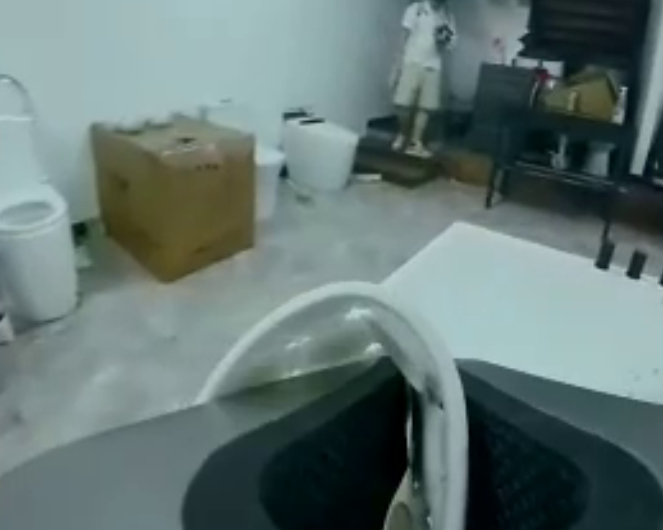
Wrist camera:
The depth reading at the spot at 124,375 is 1.42 m.
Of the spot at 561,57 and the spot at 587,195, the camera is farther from the spot at 561,57.
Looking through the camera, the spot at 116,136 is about 1.86 m away.
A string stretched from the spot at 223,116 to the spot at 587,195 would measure 3.02 m.
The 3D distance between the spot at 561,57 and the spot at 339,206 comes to 3.06 m.
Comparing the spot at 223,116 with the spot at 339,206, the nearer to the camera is the spot at 223,116.
